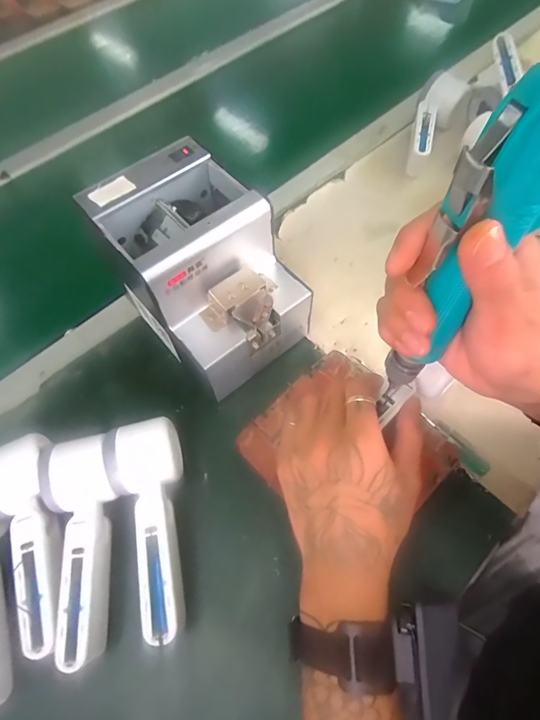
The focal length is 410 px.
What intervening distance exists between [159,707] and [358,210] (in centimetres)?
54.4

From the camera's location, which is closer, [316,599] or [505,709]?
[316,599]

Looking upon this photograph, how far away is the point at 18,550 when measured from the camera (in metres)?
0.310

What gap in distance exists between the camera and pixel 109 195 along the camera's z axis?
1.116ft

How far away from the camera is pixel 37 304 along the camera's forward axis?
63.0 centimetres

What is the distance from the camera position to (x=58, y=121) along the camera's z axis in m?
1.151

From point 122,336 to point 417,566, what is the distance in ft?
1.181

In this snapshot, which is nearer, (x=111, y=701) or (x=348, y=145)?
(x=111, y=701)

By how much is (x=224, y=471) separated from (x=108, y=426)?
0.394 feet

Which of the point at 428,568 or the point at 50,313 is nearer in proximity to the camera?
the point at 428,568

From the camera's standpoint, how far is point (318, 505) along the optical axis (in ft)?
0.893

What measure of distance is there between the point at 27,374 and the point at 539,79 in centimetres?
46.3

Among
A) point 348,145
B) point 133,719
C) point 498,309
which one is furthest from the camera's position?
point 348,145

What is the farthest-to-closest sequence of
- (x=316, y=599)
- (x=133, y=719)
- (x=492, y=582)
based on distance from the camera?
(x=492, y=582) > (x=133, y=719) > (x=316, y=599)

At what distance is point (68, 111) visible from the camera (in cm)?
114.9

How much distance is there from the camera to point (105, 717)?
303 millimetres

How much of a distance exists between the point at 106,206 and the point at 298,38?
0.944 m

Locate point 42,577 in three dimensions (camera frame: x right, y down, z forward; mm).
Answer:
(-170, 162, 304)

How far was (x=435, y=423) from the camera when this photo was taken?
38.1 cm

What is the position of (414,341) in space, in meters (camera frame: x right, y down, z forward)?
(0.084, -0.010, 0.235)

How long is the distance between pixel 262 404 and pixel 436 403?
0.168 meters

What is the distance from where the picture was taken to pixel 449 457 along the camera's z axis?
335 millimetres

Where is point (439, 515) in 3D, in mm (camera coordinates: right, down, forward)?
(154, 142, 372)
